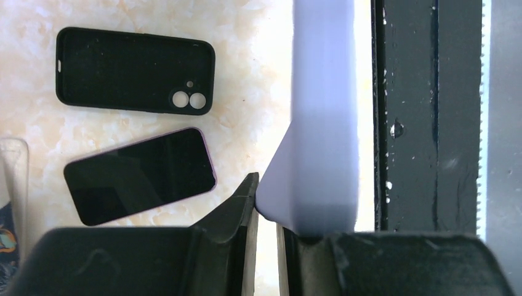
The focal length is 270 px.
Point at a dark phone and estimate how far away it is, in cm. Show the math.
Pixel: (152, 172)
Edges: (72, 197), (208, 156)
Apparent size = √((208 − 72)² + (197 − 156)²) = 142 px
Real size ≈ 14.6 cm
Distance = focal length × real size / apparent size = 270 × 14.6 / 142 = 27.8 cm
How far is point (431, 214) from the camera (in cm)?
31.7
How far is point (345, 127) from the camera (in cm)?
6.9
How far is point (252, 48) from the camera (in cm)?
28.3
